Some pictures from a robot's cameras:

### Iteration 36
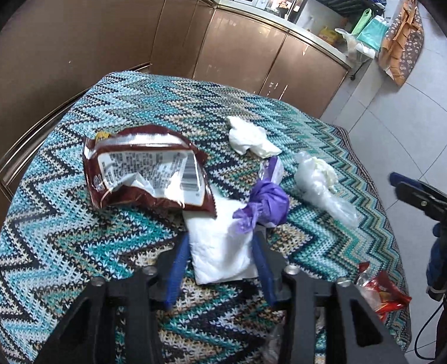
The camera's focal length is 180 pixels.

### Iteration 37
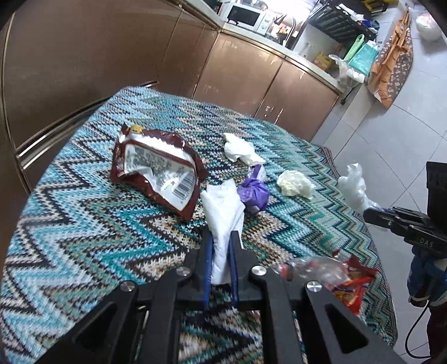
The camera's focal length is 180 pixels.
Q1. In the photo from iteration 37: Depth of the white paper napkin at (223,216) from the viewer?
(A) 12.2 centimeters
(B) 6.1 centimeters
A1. (A)

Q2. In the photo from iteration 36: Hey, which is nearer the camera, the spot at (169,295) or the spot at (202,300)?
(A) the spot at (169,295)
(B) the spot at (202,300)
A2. (A)

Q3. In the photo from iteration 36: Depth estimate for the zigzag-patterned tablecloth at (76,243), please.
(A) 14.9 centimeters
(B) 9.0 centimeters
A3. (B)

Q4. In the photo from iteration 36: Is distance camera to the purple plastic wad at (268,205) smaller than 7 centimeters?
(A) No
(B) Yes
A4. (A)

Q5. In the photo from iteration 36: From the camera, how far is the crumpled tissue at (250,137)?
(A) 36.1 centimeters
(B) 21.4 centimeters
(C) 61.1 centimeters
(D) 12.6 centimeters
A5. (B)

